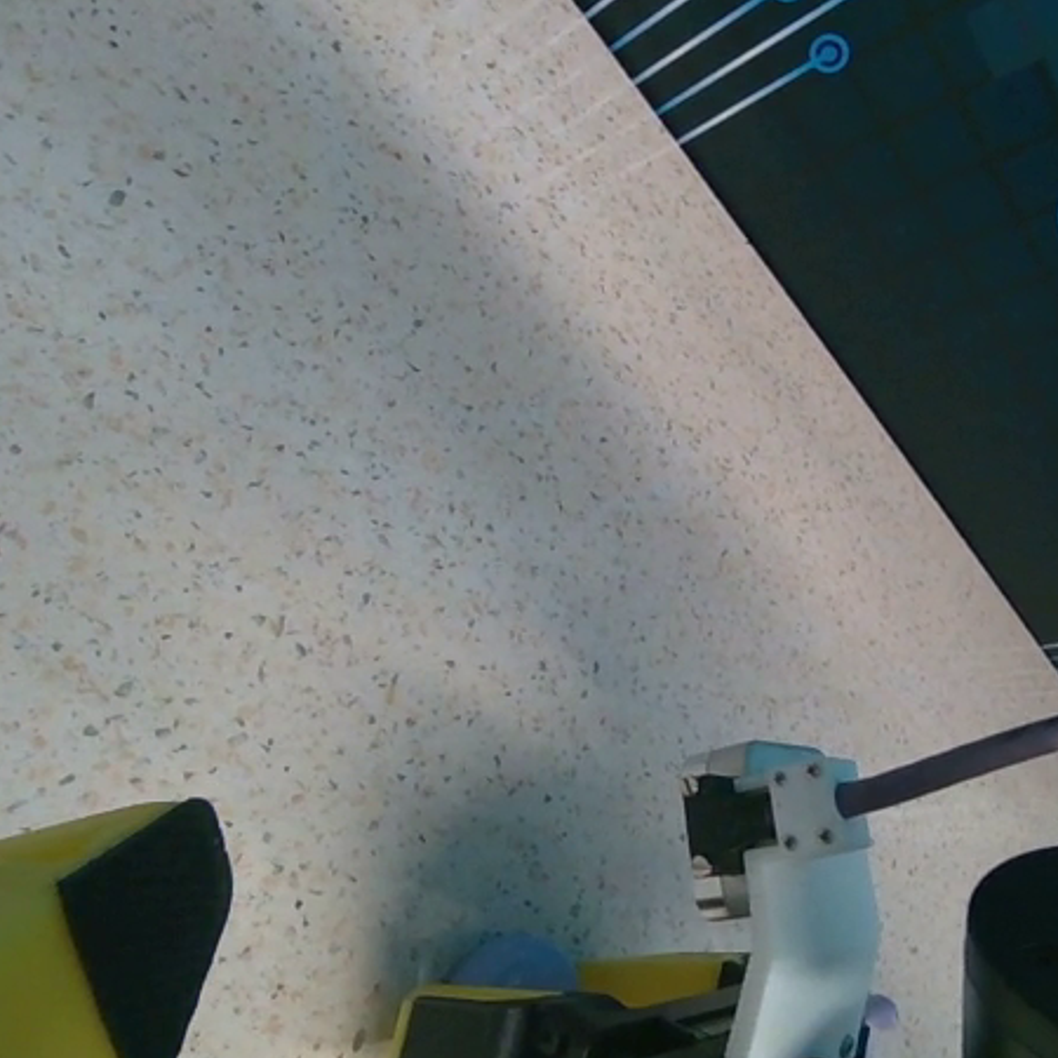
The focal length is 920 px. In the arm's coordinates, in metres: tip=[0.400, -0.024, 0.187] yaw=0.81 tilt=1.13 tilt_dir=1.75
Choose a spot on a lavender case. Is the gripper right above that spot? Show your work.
Lavender case: pixel (506, 965)
Spot straight below the gripper: (37, 845)
Error right in the image ≈ 0.125 m
Error up in the image ≈ -0.031 m
Image right, in the arm's axes = (cos(yaw), sin(yaw)) = (cos(0.81), sin(0.81)) = (0.689, 0.724)
Image up, in the arm's axes = (-sin(yaw), cos(yaw)) = (-0.724, 0.689)
Move = error right × image right + error up × image up = 0.125 × (0.689, 0.724) + (-0.031) × (-0.724, 0.689) = (0.109, 0.069) m
Target = tip + move = (0.400, -0.024) + (0.109, 0.069) = (0.509, 0.045) m
Distance to move = √(0.109² + 0.069²) = 0.129 m
Lined up (within 0.02 m)? 0.129 ≥ 0.02, so no
